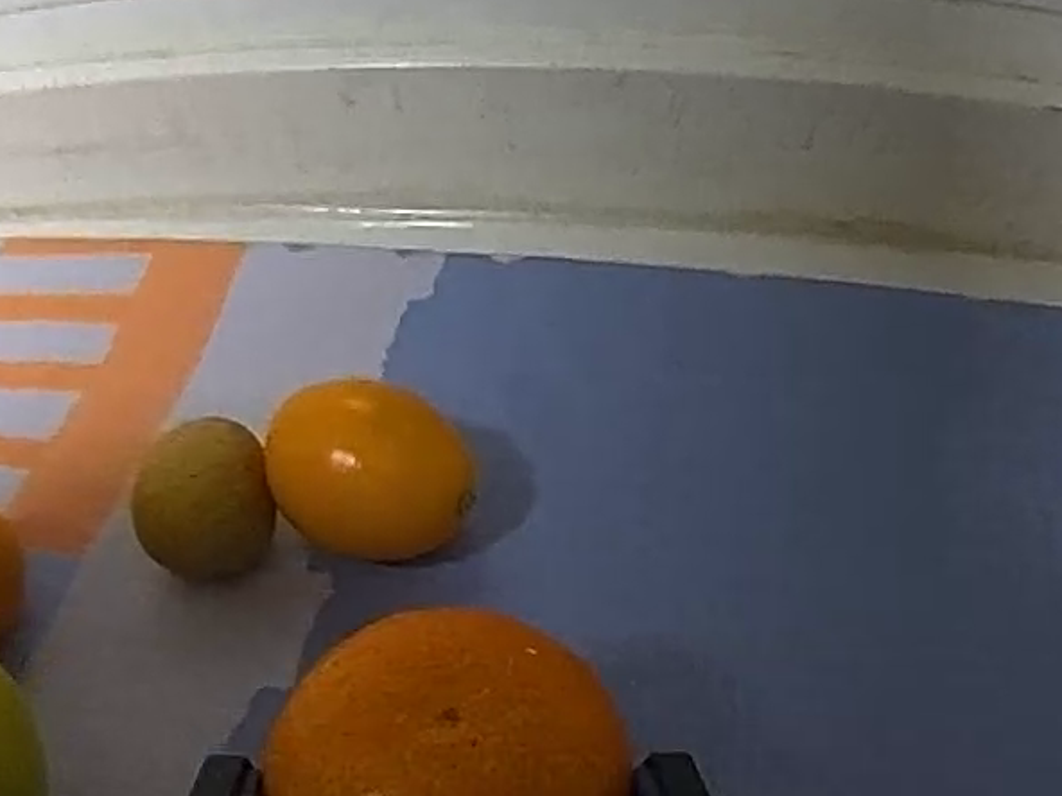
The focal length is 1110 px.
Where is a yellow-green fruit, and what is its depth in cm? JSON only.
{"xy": [205, 519], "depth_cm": 18.9}
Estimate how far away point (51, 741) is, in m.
0.179
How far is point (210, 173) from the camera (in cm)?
29.6
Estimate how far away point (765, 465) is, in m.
0.208
